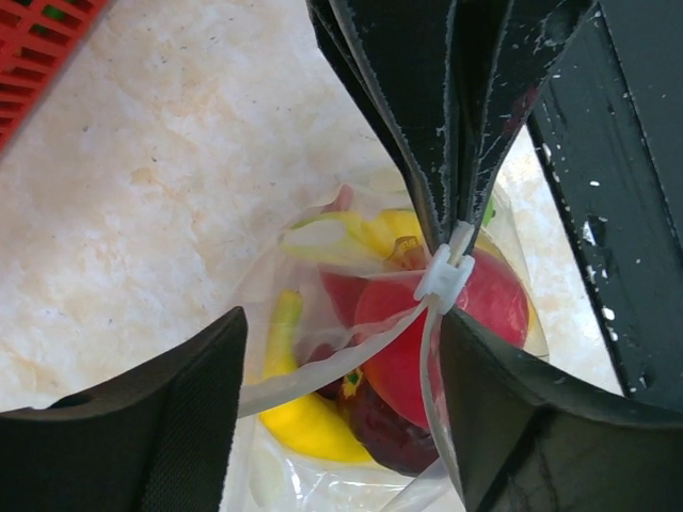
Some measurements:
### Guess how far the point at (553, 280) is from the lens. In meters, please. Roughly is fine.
0.34m, roughly.

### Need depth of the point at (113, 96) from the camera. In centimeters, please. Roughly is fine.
It's roughly 35cm from the lens.

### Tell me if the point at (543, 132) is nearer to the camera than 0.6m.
Yes

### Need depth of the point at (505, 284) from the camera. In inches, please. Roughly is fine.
About 7in.

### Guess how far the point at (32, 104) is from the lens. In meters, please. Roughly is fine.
About 0.35m from the camera.

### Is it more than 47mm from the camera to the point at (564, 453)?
Yes

